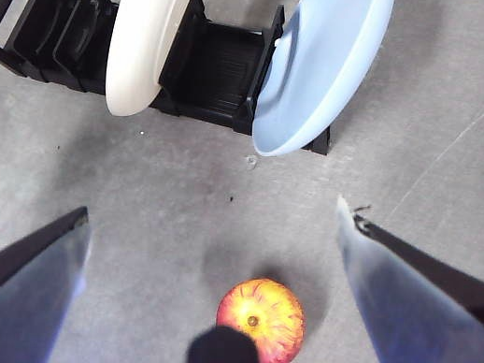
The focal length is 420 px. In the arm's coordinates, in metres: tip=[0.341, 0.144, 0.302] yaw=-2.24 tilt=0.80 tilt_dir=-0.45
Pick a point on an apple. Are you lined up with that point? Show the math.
Apple: pixel (260, 307)
Where the gripper would land, going straight down: (274, 281)
Error right in the image ≈ -0.012 m
Error up in the image ≈ -0.021 m
Image right, in the arm's axes = (cos(yaw), sin(yaw)) = (cos(-2.24), sin(-2.24)) = (-0.620, -0.784)
Image up, in the arm's axes = (-sin(yaw), cos(yaw)) = (0.784, -0.620)
Move = error right × image right + error up × image up = -0.012 × (-0.620, -0.784) + (-0.021) × (0.784, -0.620) = (-0.009, 0.022) m
Goal = tip + move = (0.341, 0.144) + (-0.009, 0.022) = (0.332, 0.166) m
Distance to move = √((-0.009)² + 0.022²) = 0.024 m
Lined up (within 0.02 m)? 0.024 ≥ 0.02, so no
